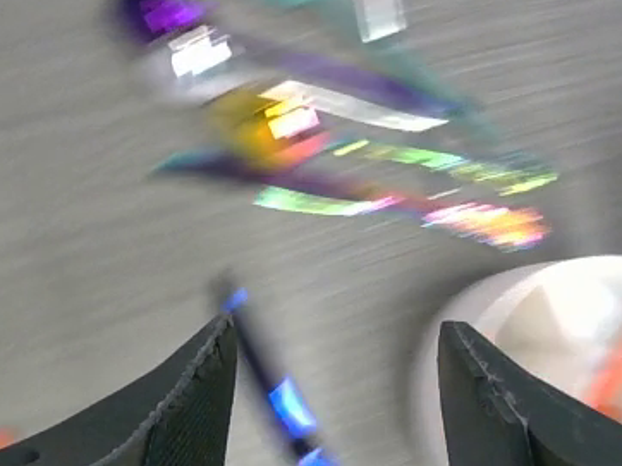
Q: I need to know if the spot at pixel (344, 396) is closer than 50 centimetres to the camera. True or false?
A: True.
Q: 80 centimetres — is the spot at pixel (184, 263) closer than that to the camera? True or false?
A: True.
Q: Q: distance between the spot at pixel (538, 260) and the spot at pixel (344, 396) in centimetres?
A: Around 14.4 centimetres.
Q: At what distance from the camera does the spot at pixel (538, 260) appear in centimetres?
A: Around 40.3 centimetres.
Q: Checking: how far is the spot at pixel (50, 7) from my camera right now in centimetres?
A: Around 37.5 centimetres.
Q: What is the distance between the camera and the spot at pixel (351, 348) in centimetres?
A: Around 38.0 centimetres.
Q: Tell me the distance from the viewpoint to the spot at pixel (607, 138). (Unit: centimetres)
A: Around 41.9 centimetres.
Q: How far does the camera sit from the spot at pixel (603, 241) in centimetres?
A: Around 41.1 centimetres.
